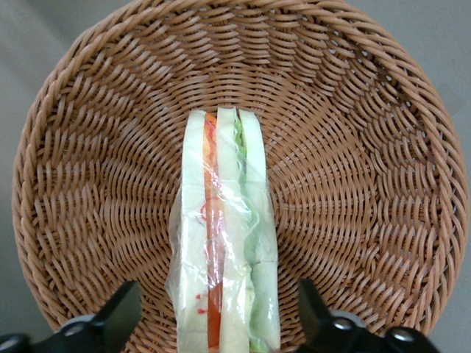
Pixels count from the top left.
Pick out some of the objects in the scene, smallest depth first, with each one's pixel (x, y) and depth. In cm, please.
1. wrapped sandwich: [221, 285], 12.7 cm
2. brown wicker basket: [366, 170], 20.9 cm

